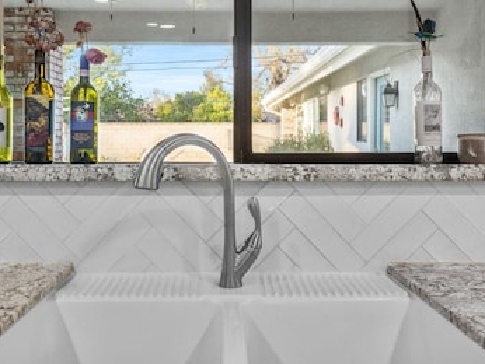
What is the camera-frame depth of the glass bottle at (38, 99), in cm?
159.4
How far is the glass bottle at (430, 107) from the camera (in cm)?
157.8
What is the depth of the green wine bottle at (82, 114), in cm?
160.3
